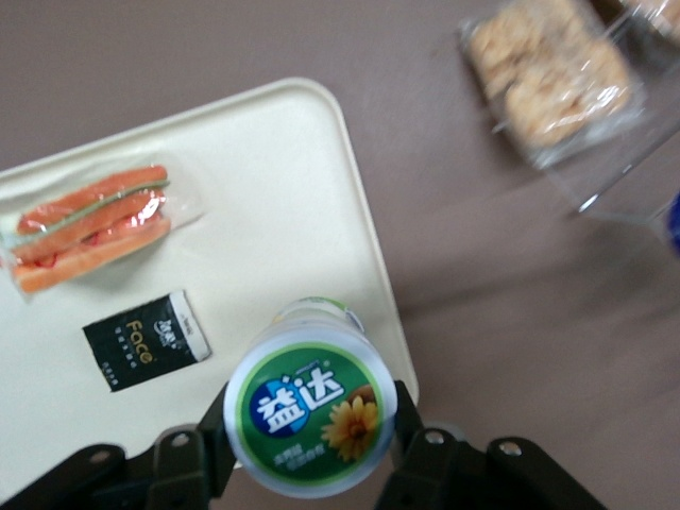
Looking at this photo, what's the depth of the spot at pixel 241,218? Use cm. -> 30.3 cm
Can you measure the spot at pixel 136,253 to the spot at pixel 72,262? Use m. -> 0.078 m
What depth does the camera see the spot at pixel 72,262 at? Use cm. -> 23.4 cm
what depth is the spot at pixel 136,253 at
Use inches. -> 12.3 in
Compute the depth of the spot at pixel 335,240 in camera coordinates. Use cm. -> 30.1 cm
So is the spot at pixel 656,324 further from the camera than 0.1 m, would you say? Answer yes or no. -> yes
